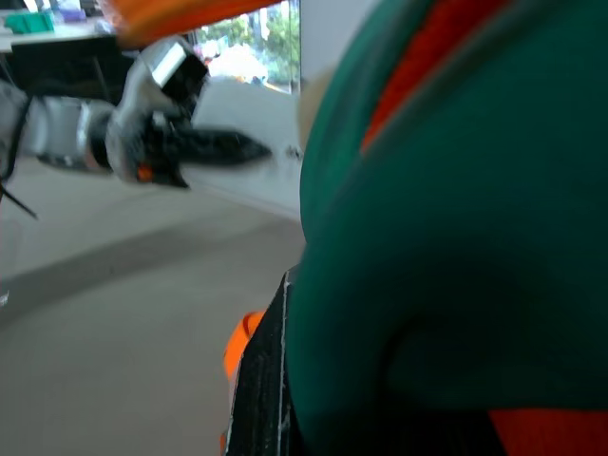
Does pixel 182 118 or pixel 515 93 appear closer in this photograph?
pixel 515 93

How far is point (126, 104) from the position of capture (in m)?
0.28

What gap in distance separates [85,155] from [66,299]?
0.14m

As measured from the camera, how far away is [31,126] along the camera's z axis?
0.30 metres

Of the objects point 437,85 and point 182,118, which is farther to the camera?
point 182,118

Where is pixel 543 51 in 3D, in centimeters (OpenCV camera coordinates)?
(2.8, -2.0, 4.2)

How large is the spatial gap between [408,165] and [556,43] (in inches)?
0.81

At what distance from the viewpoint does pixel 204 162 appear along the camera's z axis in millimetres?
274

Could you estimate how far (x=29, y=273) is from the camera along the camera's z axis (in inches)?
14.54

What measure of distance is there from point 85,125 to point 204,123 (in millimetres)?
103

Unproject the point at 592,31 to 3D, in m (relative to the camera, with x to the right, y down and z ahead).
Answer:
(0.032, -0.021, 0.041)

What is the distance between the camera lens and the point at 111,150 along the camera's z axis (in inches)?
11.15

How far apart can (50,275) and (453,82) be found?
1.378 feet

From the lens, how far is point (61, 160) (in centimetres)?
30.5

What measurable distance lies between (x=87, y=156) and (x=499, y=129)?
0.32 m

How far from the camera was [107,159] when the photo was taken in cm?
29.5

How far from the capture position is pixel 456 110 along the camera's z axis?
4.5 centimetres

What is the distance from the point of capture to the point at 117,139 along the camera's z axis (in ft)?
0.92

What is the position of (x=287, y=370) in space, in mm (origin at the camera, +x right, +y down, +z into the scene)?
(-2, 24, 62)

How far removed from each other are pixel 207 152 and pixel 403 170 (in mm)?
240

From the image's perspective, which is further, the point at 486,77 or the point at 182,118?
the point at 182,118
